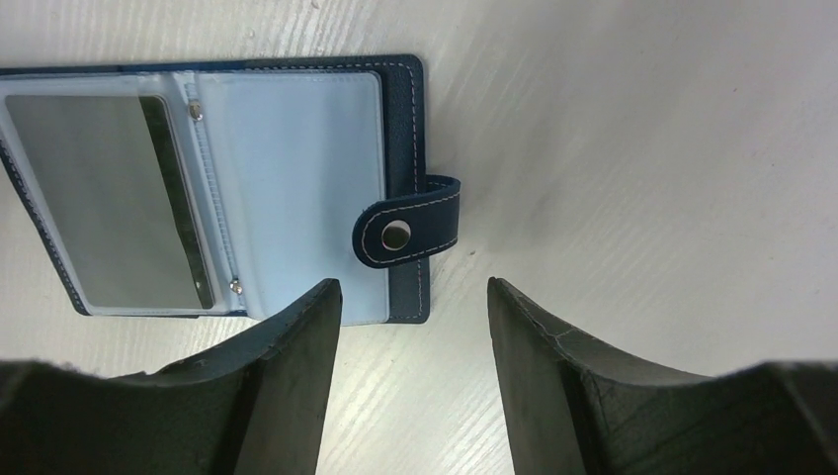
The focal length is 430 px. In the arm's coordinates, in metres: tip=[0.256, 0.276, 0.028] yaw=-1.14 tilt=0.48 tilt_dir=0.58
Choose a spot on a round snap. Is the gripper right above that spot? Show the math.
Round snap: at (396, 230)
Where the gripper would land: (416, 264)
Offset right in the picture ≈ -0.004 m
Offset up in the picture ≈ 0.026 m
Picture right, in the arm's axes = (cos(yaw), sin(yaw)) = (cos(-1.14), sin(-1.14)) = (0.418, -0.909)
Picture up, in the arm's axes = (-sin(yaw), cos(yaw)) = (0.909, 0.418)
Move = offset right × picture right + offset up × picture up = -0.004 × (0.418, -0.909) + 0.026 × (0.909, 0.418) = (0.022, 0.015) m
New position = tip + move = (0.256, 0.276) + (0.022, 0.015) = (0.278, 0.291) m
Distance to move = √(0.022² + 0.015²) = 0.027 m
Lined up (within 0.02 m)? 0.027 ≥ 0.02, so no
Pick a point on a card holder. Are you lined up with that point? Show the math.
Card holder: at (294, 200)
Where the gripper would land: (416, 264)
Offset right in the picture ≈ -0.045 m
Offset up in the picture ≈ 0.024 m
Picture right, in the arm's axes = (cos(yaw), sin(yaw)) = (cos(-1.14), sin(-1.14)) = (0.418, -0.909)
Picture up, in the arm's axes = (-sin(yaw), cos(yaw)) = (0.909, 0.418)
Move = offset right × picture right + offset up × picture up = -0.045 × (0.418, -0.909) + 0.024 × (0.909, 0.418) = (0.003, 0.051) m
New position = tip + move = (0.256, 0.276) + (0.003, 0.051) = (0.259, 0.327) m
Distance to move = √(0.003² + 0.051²) = 0.051 m
Lined up (within 0.02 m)? 0.051 ≥ 0.02, so no
